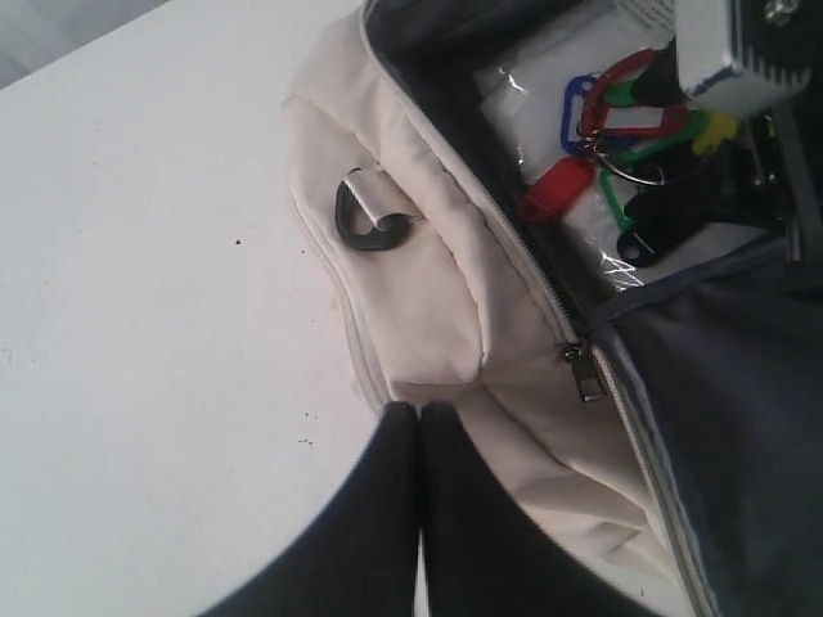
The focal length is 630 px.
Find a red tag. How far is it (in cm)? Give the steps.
Location: (549, 198)
Endpoints: (527, 221), (587, 161)
Apparent span = sqrt((587 - 527)^2 + (221 - 161)^2) = 85 px
True span ≈ 4.3 cm
Distance = focal length * true span / apparent span = 630 * 4.3 / 85 = 31.9 cm
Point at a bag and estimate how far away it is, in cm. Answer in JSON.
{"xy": [682, 478], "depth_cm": 24.4}
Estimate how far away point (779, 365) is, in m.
0.26
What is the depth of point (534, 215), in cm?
33.9
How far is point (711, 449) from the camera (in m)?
0.25
